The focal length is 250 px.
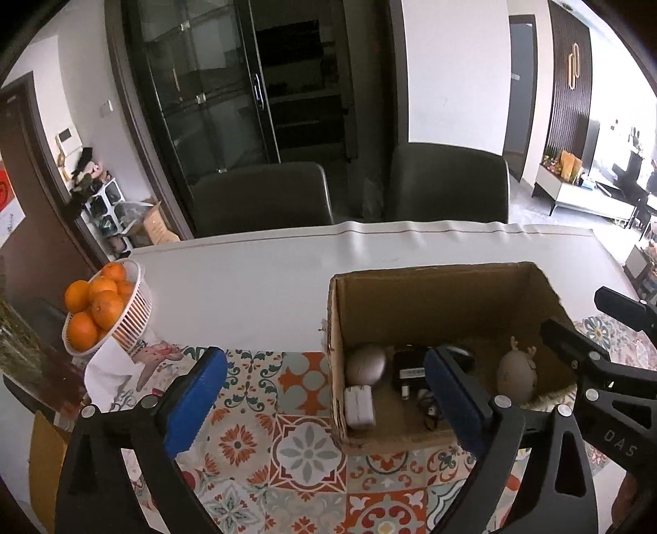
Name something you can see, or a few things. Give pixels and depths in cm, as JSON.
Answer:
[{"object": "patterned mat", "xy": [308, 447], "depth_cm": 25.6}, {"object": "white table", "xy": [254, 287], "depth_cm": 44.8}, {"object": "black adapter", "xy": [411, 370], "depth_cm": 28.0}, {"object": "white block", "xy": [359, 407], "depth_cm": 23.5}]

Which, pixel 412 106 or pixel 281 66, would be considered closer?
pixel 412 106

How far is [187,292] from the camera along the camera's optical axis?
0.459 metres

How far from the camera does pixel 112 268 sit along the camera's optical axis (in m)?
0.415

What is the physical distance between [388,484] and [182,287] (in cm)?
50.3

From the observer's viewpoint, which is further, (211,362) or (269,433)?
(269,433)

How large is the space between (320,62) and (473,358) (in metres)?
3.107

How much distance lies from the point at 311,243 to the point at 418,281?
0.311 metres

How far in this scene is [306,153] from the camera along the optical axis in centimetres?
281.1

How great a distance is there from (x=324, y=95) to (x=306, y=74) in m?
0.349

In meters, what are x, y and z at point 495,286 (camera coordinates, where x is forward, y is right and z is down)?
(0.239, 0.191, 0.008)

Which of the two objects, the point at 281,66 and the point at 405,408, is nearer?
the point at 405,408

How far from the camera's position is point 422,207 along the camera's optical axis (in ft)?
2.169

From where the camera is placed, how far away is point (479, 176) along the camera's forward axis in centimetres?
58.9

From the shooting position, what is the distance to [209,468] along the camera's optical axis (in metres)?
0.235

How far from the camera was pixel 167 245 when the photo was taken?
591 mm

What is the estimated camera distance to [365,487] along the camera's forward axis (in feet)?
0.700

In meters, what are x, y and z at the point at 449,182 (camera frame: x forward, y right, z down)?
(0.616, 0.350, -0.272)
